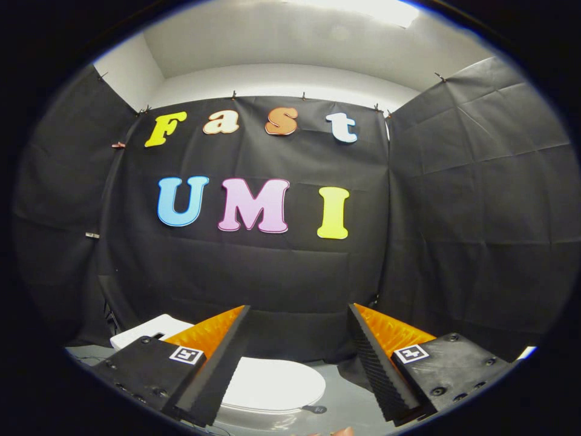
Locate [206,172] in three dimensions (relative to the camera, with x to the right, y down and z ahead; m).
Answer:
(-0.491, -0.305, 1.032)

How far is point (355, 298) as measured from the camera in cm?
97.7

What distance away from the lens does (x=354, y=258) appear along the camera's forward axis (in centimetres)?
100.5

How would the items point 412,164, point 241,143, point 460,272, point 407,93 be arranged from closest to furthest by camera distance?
point 460,272 → point 412,164 → point 241,143 → point 407,93

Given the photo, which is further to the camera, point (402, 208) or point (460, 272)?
point (402, 208)

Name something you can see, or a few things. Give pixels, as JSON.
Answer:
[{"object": "white ceiling", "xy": [285, 42]}, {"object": "grey floor", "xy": [352, 406]}]

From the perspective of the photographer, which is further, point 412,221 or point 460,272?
point 412,221

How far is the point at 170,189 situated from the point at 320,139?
972 mm

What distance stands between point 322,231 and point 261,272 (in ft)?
1.335

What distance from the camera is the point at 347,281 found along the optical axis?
38.91 inches

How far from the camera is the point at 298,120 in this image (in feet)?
3.667

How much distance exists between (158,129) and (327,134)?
124.4 cm

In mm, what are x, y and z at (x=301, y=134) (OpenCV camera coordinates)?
(58, -596, 1104)

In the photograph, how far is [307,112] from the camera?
1.130 meters

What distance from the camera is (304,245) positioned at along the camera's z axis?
3.282 feet

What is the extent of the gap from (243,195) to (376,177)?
79.4 cm

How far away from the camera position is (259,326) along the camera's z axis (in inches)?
37.04

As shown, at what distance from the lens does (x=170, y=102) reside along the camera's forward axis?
111.2 cm
